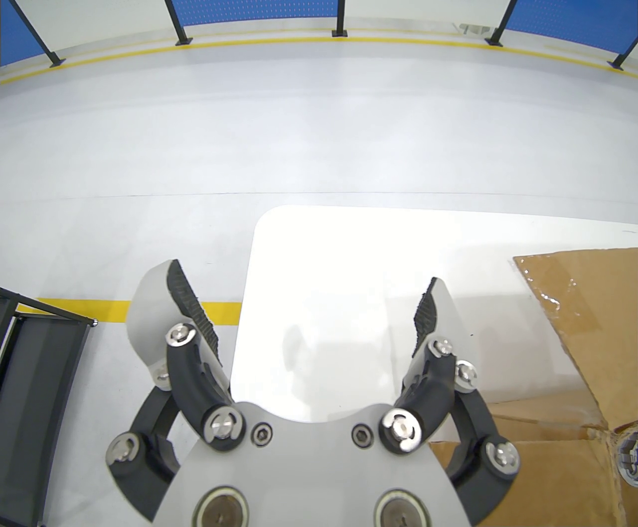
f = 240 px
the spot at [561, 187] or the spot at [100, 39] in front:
the spot at [561, 187]
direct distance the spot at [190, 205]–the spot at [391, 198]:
1.0 m
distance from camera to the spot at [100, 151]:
1.4 m
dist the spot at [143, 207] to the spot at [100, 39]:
2.3 m
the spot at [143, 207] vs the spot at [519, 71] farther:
the spot at [519, 71]
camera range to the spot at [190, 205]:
1.2 m
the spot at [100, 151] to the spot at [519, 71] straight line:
3.2 m
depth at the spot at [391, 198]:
1.2 m
